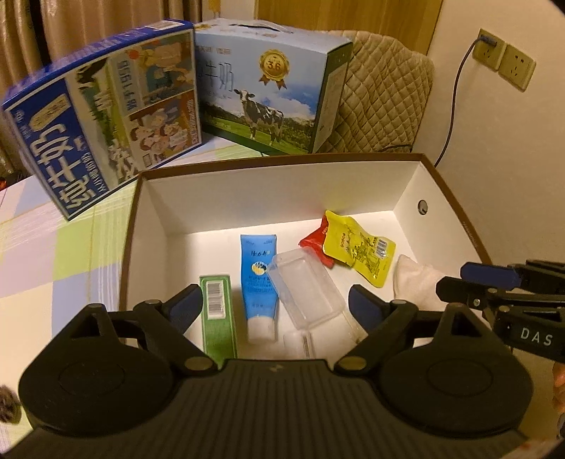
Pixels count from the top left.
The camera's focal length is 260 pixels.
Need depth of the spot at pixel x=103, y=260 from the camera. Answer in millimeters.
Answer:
Close to 302 mm.
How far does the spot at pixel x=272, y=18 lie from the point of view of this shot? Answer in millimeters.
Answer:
Around 389 mm.
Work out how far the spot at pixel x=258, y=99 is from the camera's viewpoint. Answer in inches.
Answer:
14.6 in from the camera.
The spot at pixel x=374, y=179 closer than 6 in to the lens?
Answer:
No
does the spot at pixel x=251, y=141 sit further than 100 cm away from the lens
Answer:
No
